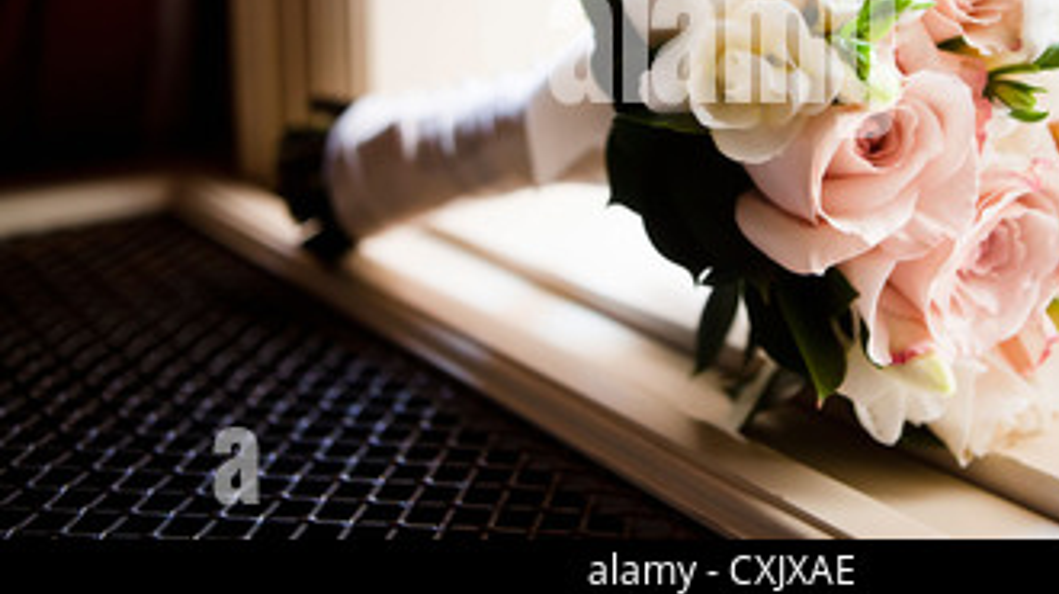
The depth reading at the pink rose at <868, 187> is 42.7 centimetres.
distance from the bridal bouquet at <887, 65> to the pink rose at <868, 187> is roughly 3.3 centimetres
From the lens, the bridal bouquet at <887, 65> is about 42.6 centimetres away.
